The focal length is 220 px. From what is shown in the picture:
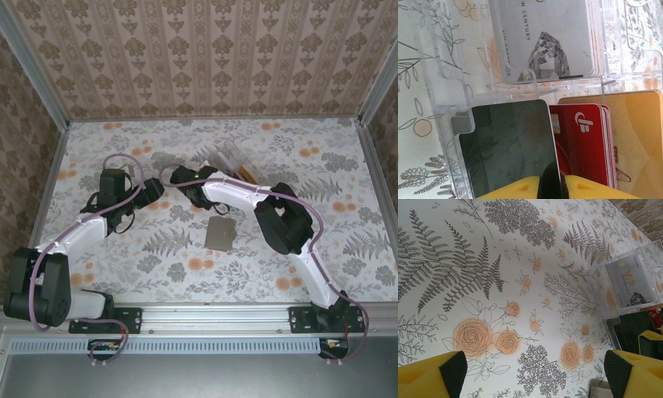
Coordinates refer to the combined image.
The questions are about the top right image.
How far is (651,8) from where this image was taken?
366mm

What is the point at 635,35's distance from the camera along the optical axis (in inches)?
12.56

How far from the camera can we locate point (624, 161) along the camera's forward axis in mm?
119

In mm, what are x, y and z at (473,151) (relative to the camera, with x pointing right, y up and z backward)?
(-29, -27, -116)

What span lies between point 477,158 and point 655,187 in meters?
0.096

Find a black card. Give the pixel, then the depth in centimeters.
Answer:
(508, 142), 10.0 centimeters

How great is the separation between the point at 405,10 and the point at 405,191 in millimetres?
93

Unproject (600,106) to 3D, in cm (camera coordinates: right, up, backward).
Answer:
(3.5, -0.4, -10.7)

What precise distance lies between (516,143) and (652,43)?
0.376 metres

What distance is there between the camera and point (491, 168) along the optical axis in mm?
110

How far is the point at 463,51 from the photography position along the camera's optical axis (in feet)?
0.452

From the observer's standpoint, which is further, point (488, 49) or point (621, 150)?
point (488, 49)

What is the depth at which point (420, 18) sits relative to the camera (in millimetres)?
121

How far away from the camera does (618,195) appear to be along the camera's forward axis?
6.8 centimetres

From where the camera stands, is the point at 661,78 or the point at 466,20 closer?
the point at 466,20

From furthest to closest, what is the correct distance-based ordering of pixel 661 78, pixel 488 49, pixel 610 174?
1. pixel 661 78
2. pixel 488 49
3. pixel 610 174

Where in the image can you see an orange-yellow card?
(638,136)

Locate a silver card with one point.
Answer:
(548, 24)

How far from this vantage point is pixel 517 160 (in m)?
0.099

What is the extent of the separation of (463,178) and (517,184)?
7.0cm
